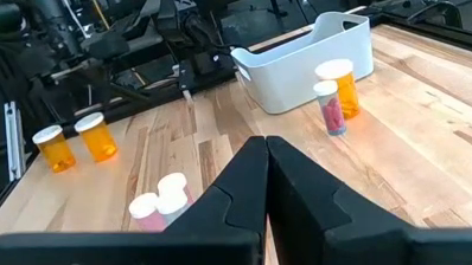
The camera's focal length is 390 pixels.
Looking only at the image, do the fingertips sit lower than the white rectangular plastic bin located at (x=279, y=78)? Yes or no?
yes
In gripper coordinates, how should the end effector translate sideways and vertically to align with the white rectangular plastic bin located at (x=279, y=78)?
51 mm right and 119 mm down
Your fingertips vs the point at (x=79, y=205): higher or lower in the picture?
higher
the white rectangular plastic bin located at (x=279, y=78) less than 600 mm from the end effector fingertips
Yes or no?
yes
